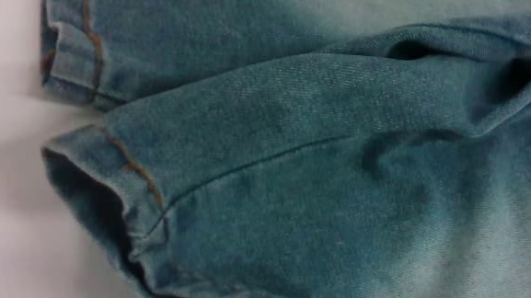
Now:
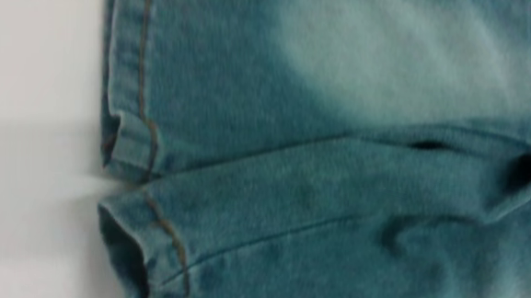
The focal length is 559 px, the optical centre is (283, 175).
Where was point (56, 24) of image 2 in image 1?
out of view
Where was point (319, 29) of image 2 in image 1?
out of view
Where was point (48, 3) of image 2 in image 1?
out of view
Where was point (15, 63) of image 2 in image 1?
out of view
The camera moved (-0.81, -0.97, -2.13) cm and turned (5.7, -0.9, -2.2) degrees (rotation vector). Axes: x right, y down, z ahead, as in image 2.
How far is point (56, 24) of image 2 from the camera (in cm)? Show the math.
In image 1: out of view, so can't triangulate
Depth by eye ≈ 24.9 cm
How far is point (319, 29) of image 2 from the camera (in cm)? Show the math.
In image 1: out of view, so can't triangulate
Depth by eye ≈ 29.6 cm
